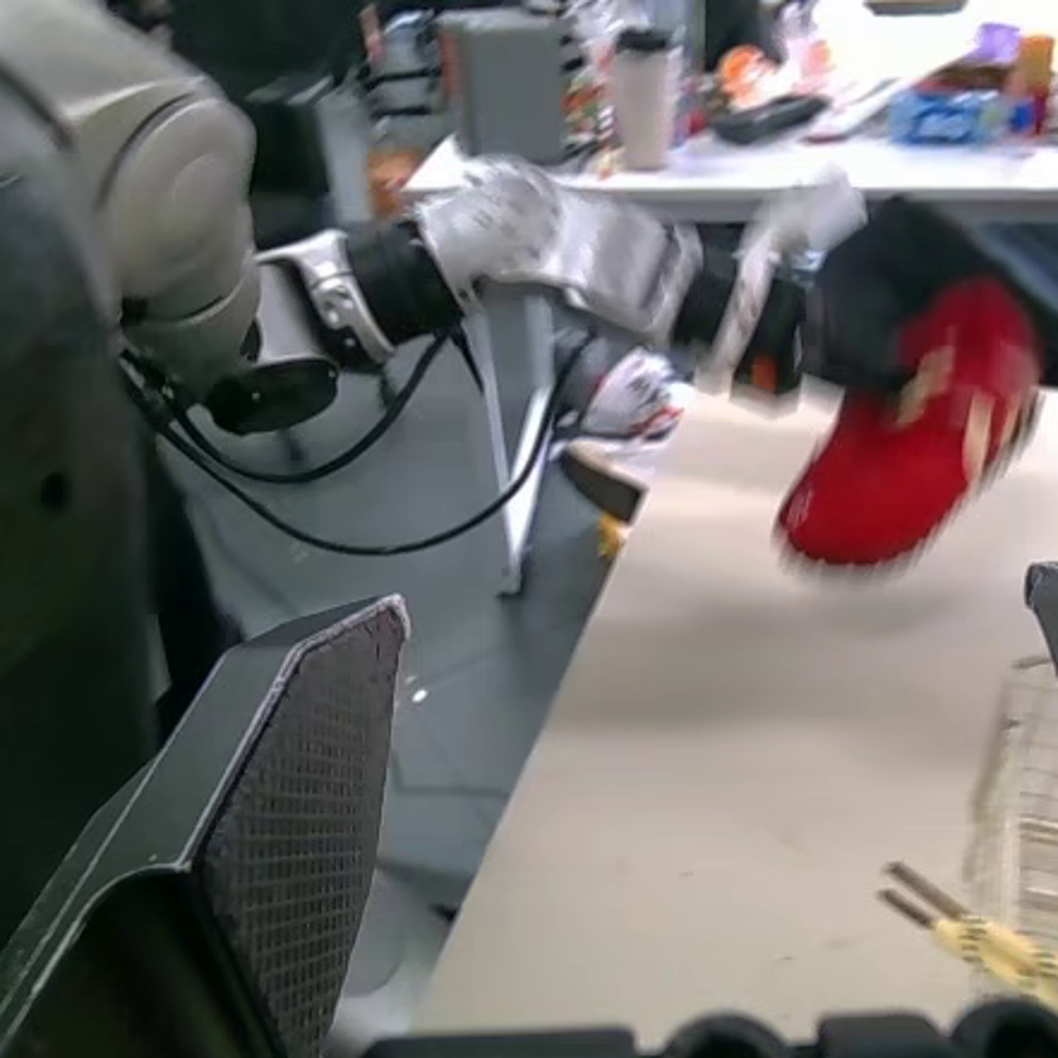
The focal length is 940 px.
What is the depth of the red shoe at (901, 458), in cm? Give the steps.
Real size ≈ 14.3 cm
Endpoints: (814, 559), (1026, 315)
Size in pixels = √((1026 − 814)² + (559 − 315)²) = 323 px
Depth = focal length × real size / size in pixels = 940 × 14.3 / 323 = 41.6 cm
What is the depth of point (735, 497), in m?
0.548
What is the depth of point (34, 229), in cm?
22.4
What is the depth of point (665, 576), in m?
0.488
